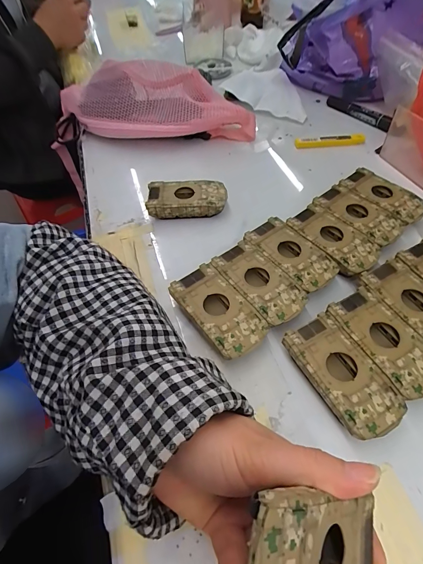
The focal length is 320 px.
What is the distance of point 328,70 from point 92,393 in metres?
0.621

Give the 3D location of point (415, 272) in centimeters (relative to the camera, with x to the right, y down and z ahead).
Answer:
(19.9, -0.9, 30.9)

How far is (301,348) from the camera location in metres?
0.263

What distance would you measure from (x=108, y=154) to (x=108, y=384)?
443 millimetres

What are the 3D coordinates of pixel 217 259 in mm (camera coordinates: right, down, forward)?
(6, -23, 323)

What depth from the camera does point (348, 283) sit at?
329mm

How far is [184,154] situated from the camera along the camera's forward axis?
0.532 m

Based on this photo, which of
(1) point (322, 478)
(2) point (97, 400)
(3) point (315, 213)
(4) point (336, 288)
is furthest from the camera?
(3) point (315, 213)

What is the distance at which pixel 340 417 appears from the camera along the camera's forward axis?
0.771 ft

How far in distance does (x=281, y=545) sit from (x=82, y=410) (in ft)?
0.400

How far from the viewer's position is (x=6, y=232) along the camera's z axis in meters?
0.280

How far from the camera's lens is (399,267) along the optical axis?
0.310m

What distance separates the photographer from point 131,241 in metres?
0.377

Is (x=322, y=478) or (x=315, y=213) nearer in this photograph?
(x=322, y=478)

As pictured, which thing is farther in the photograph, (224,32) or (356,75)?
(224,32)

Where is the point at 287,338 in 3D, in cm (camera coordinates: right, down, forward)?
(6.4, 4.8, 26.8)

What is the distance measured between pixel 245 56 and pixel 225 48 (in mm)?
45

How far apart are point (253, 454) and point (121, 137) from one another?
479 mm

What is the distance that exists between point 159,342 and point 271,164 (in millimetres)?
483

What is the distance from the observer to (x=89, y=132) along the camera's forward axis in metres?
0.505

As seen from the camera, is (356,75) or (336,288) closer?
(336,288)

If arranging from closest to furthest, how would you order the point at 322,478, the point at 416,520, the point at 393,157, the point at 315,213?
the point at 322,478 → the point at 416,520 → the point at 315,213 → the point at 393,157

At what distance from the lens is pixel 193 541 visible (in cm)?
21.0
